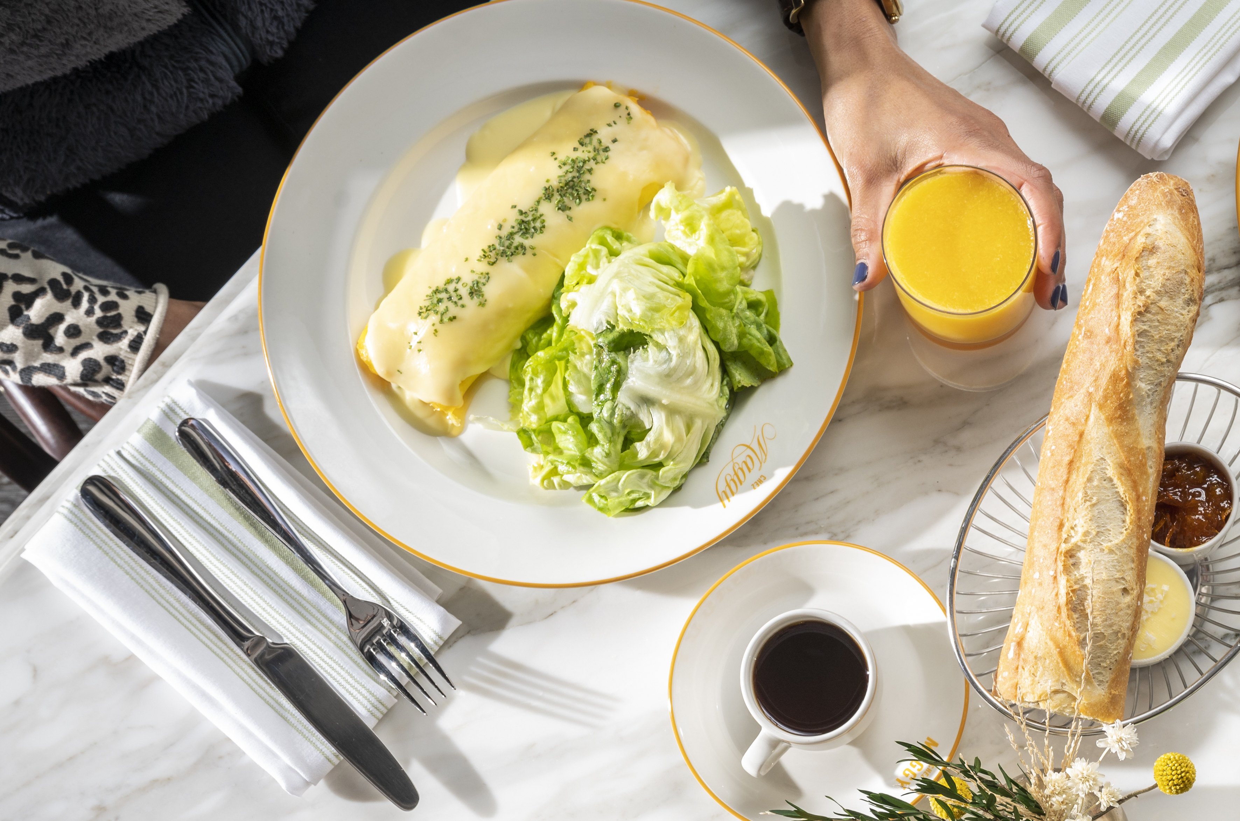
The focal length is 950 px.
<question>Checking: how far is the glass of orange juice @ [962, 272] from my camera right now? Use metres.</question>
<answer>0.444</answer>
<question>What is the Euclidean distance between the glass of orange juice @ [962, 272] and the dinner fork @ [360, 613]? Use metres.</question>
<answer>0.350</answer>
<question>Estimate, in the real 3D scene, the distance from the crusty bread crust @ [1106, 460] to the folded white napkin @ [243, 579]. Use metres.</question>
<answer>0.433</answer>
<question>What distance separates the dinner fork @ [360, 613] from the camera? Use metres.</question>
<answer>0.506</answer>
